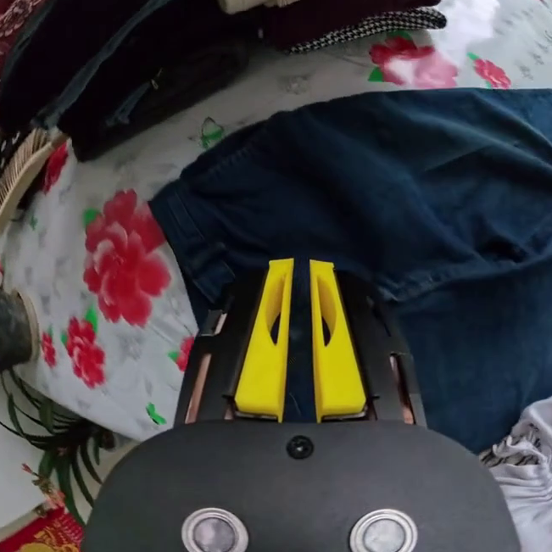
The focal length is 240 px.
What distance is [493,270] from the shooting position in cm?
20.2

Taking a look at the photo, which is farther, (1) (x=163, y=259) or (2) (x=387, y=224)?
(1) (x=163, y=259)

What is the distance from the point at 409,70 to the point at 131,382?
0.64 metres

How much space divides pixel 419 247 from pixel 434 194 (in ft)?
0.23

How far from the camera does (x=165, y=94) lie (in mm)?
269

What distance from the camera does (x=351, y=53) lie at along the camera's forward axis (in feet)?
0.83

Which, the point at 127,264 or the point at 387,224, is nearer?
the point at 387,224

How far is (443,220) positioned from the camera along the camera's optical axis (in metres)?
0.22

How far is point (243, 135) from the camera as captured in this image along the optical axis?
0.27 m

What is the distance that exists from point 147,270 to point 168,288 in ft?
0.14

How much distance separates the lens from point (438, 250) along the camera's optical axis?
0.21 meters

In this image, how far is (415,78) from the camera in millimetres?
234

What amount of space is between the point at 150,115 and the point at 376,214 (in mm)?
361

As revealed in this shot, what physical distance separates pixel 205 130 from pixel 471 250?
384mm

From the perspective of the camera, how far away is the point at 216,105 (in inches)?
11.54

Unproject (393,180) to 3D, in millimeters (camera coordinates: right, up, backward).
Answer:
(123, 102, -220)

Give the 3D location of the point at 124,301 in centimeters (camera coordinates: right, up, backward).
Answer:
(-23.0, -4.0, -32.2)

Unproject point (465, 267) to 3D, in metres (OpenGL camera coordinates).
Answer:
(0.209, 0.007, -0.211)

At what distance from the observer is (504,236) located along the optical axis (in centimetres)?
20.1

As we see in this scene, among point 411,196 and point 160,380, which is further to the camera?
point 160,380

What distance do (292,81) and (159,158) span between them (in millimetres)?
224
